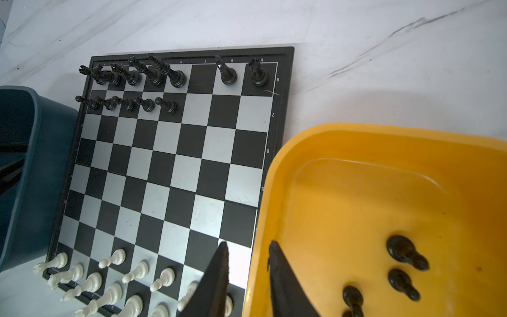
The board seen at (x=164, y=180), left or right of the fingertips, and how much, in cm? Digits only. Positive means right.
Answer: -9.6
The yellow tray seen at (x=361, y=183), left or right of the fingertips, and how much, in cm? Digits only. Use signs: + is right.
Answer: +10.9
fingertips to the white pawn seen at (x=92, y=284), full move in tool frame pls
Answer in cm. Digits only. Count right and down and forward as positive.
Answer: -18.7, +14.8, +6.4
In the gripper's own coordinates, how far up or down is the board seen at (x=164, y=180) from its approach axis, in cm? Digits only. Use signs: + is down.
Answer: +3.8
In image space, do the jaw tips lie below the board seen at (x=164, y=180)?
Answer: yes
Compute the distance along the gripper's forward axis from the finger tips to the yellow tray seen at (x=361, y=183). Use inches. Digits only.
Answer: 2.8
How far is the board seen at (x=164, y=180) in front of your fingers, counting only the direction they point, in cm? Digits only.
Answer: 11.4
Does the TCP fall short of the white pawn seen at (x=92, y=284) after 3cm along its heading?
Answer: yes
